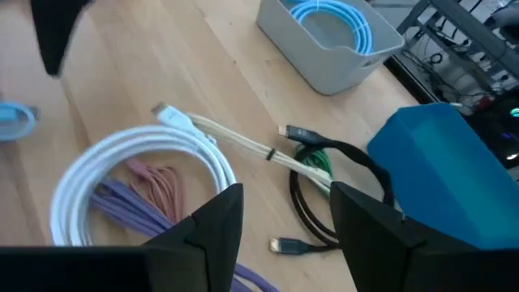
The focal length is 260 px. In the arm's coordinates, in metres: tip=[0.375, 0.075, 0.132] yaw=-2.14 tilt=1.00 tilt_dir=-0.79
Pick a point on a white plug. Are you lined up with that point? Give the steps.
White plug: pixel (175, 118)
Spot straight below the gripper: (222, 257)
Error right in the image: about -0.060 m
Error up in the image: about 0.110 m
Image right, in the arm's axes = (cos(yaw), sin(yaw)) = (cos(-2.14), sin(-2.14)) = (-0.539, -0.842)
Image up, in the arm's axes = (-sin(yaw), cos(yaw)) = (0.842, -0.539)
Move = error right * image right + error up * image up = -0.060 * (-0.539, -0.842) + 0.110 * (0.842, -0.539) = (0.125, -0.009) m
Goal = tip + move = (0.375, 0.075) + (0.125, -0.009) = (0.500, 0.066) m
Distance to move = sqrt(0.125^2 + (-0.009)^2) = 0.125 m
Lined up (within 0.02 m)? 0.125 >= 0.02, so no
